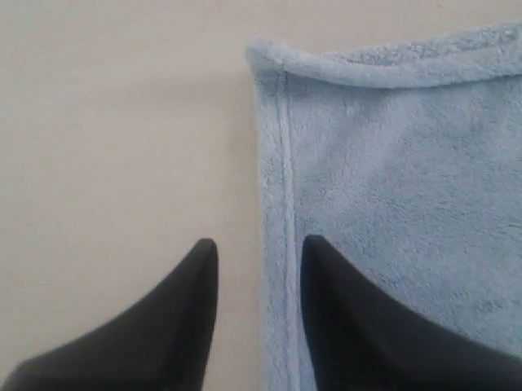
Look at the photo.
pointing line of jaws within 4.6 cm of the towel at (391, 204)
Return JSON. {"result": false}
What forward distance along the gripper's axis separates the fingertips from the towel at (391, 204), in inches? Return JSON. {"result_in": 4.7}
